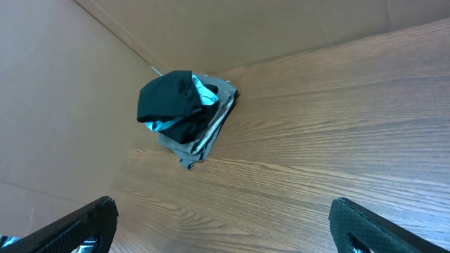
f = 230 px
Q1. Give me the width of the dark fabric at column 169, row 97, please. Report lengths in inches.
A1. 7.0 inches

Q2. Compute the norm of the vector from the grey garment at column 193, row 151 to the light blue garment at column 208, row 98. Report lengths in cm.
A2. 16.8 centimetres

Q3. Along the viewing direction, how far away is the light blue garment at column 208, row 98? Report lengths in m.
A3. 0.689 metres

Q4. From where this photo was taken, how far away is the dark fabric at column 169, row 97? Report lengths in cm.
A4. 66.5 centimetres

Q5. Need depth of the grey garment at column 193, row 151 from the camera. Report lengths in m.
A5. 0.690 metres

